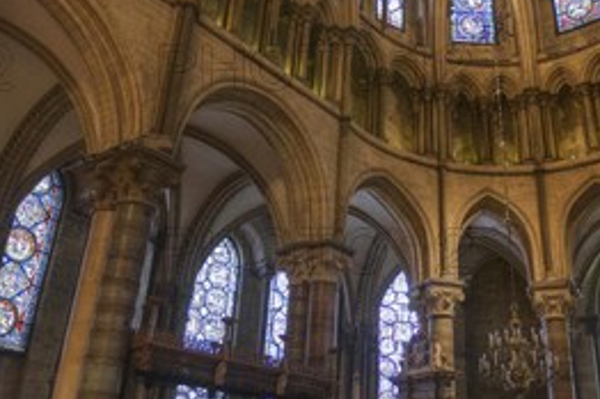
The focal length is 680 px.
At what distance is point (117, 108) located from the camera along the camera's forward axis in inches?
402

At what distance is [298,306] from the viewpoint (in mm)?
12811

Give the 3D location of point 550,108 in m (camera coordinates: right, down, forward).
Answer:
(6.49, -2.32, 16.64)

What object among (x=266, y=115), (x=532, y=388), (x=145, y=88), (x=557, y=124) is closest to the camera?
(x=145, y=88)

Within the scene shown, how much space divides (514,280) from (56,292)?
45.0 ft

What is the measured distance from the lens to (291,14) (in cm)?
1427

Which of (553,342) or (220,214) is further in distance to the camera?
(220,214)

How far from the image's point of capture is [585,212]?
15906 millimetres

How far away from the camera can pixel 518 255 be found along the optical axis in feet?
61.4

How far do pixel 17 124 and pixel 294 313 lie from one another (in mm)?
6662

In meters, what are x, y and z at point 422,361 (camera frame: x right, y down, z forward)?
(2.60, 3.32, 14.26)

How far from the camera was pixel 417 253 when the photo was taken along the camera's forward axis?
15.7 metres

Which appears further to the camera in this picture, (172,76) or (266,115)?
(266,115)

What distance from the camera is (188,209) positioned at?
57.2 feet

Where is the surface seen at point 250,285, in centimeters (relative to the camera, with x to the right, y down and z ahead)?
(-132, 242, 2026)

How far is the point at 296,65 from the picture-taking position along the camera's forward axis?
45.8 ft

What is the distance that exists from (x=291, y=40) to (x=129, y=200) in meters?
5.92

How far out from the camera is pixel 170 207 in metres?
17.2

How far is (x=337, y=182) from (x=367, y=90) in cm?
323

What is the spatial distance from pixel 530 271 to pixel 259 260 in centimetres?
813

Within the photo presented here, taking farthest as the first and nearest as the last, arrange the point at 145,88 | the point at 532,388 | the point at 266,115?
the point at 532,388, the point at 266,115, the point at 145,88

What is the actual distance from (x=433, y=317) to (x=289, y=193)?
428 centimetres

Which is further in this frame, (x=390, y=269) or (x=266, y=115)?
(x=390, y=269)
